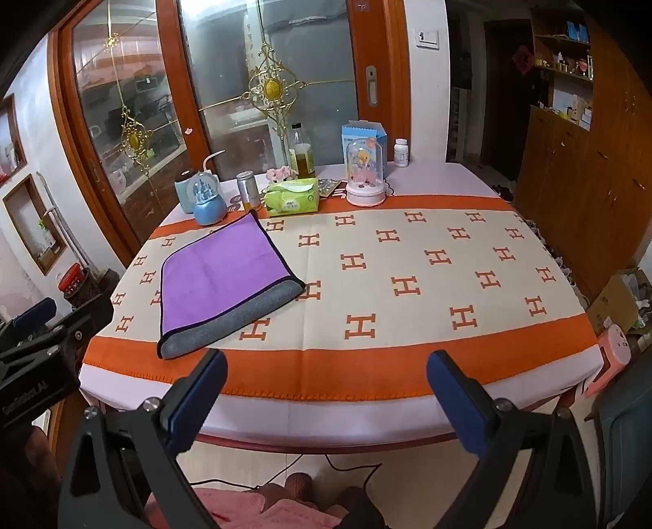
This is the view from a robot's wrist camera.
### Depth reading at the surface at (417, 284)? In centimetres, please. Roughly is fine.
43 cm

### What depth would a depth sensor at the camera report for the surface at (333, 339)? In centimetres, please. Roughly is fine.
37 cm

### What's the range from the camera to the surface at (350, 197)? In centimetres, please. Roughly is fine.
64 cm

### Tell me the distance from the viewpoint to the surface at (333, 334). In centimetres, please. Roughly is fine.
38 cm

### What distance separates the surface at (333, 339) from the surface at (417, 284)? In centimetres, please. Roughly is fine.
18 cm

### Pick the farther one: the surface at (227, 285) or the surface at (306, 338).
The surface at (227, 285)

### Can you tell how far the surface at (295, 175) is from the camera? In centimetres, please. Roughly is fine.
74 cm

